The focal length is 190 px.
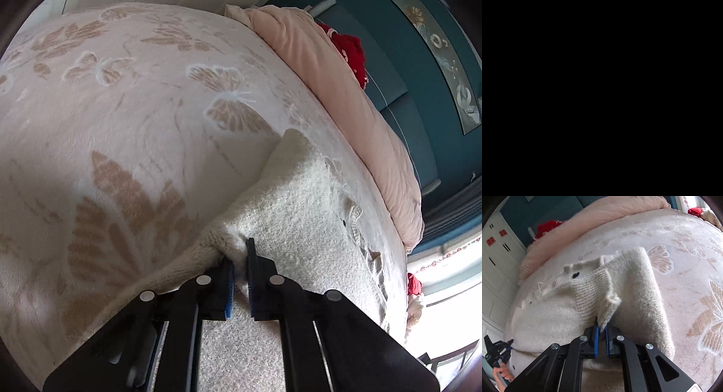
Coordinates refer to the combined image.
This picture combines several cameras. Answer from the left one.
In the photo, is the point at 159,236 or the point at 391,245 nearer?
the point at 159,236

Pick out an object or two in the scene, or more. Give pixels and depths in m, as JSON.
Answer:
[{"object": "bed", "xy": [120, 120], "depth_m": 0.103}]

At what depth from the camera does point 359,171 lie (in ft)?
1.639

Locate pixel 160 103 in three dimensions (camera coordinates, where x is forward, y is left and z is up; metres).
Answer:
(0.130, 0.067, 0.077)

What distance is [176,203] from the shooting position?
114 mm

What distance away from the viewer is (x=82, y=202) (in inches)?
2.94

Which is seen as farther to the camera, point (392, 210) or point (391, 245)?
point (392, 210)

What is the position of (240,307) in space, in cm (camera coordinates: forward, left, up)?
(11.2, 0.0, -7.7)

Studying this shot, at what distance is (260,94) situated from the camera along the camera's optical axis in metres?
0.246

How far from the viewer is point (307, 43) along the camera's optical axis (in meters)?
0.435

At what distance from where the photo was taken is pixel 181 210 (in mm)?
115

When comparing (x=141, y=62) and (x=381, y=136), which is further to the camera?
(x=381, y=136)

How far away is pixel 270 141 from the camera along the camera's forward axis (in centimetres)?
20.9

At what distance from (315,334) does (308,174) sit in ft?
0.486

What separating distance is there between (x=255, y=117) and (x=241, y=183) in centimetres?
10.2

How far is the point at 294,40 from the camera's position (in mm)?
433

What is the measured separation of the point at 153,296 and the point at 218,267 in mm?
37

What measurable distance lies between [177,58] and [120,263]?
0.692ft
